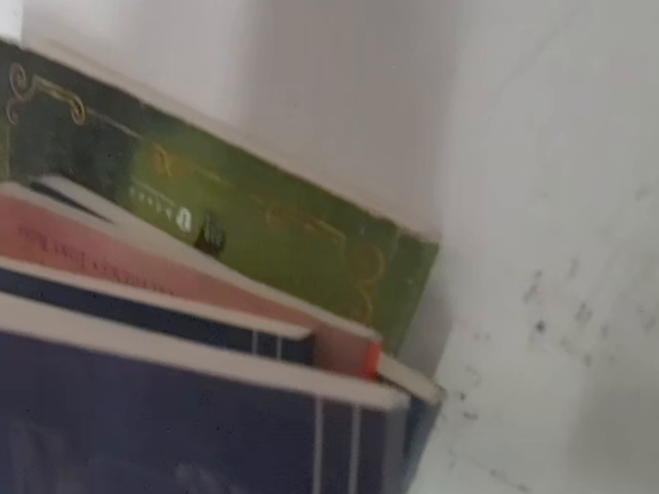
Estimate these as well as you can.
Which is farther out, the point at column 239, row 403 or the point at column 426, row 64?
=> The point at column 426, row 64
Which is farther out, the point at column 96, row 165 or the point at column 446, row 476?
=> The point at column 96, row 165
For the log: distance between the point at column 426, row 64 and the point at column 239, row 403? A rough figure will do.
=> About 0.08 meters
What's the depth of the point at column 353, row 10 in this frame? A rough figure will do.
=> About 0.15 meters
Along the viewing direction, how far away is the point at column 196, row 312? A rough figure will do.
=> About 0.13 meters
